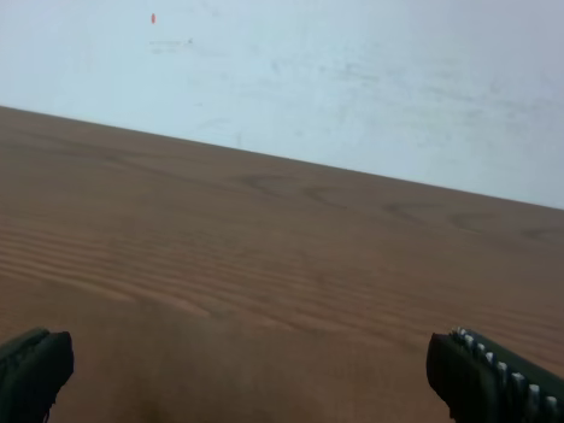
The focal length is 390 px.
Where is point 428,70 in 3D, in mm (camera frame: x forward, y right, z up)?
(553, 200, 194)

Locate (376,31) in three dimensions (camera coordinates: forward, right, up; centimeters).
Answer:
(52.8, 12.4, 23.8)

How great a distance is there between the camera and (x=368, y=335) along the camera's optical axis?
1.086ft

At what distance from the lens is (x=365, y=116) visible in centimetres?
58.6

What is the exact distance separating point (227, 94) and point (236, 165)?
10.7 cm

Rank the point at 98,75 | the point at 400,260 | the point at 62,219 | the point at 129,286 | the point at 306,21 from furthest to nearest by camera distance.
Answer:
the point at 98,75
the point at 306,21
the point at 400,260
the point at 62,219
the point at 129,286

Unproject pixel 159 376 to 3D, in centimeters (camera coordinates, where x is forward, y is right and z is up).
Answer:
(25.8, -8.3, -11.2)

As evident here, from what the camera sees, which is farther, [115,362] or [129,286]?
[129,286]

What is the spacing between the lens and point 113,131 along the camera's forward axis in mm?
579

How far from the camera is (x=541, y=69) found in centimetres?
55.3

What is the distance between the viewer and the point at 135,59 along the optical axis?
1.788ft

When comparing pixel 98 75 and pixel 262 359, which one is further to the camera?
pixel 98 75

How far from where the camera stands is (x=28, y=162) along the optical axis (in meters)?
0.46

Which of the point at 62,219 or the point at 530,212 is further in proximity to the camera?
the point at 530,212

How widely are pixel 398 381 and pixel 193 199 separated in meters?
0.29

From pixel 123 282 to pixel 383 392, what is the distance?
222 millimetres

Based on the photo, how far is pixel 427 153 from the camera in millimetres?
615

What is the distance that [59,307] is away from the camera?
28.6 cm

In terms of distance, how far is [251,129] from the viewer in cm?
59.8

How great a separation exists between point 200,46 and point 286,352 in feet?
1.41

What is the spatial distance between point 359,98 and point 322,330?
0.37m

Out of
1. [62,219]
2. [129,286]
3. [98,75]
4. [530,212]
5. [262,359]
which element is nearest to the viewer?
[262,359]

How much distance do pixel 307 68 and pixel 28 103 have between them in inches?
17.01
